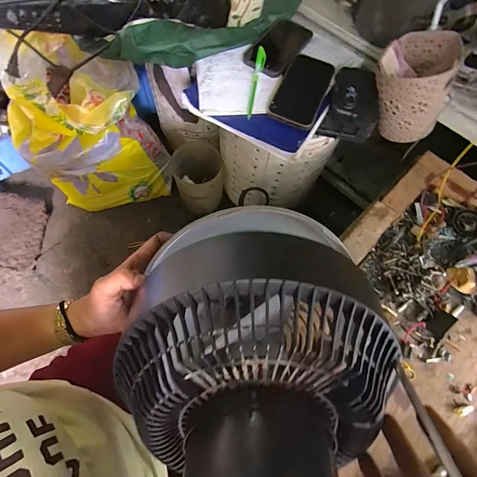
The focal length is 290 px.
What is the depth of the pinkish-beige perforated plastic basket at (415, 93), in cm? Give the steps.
Edges: (437, 30), (389, 141)
Real size parallel to the image plane ≈ 21.3 cm
Apparent size = √((437 − 389)² + (141 − 30)²) = 121 px
Depth = focal length × real size ÷ apparent size = 290 × 21.3 ÷ 121 = 51.0 cm
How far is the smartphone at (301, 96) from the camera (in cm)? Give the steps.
Edges: (316, 58), (287, 123)
Real size parallel to the image plane ≈ 12.2 cm
Apparent size = √((316 − 287)² + (123 − 58)²) = 71 px
Depth = focal length × real size ÷ apparent size = 290 × 12.2 ÷ 71 = 49.8 cm
